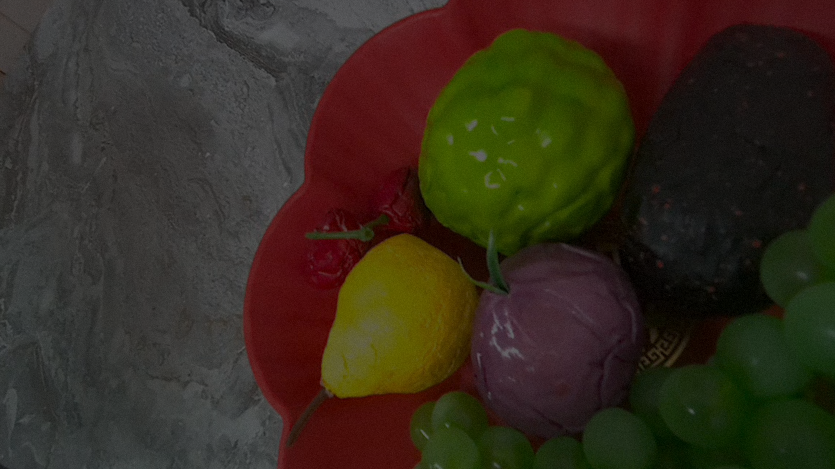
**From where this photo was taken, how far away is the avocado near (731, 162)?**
Roughly 12.8 cm.

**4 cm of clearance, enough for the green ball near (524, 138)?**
Nope.

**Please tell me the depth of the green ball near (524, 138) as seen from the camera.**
Estimated at 13.9 cm.

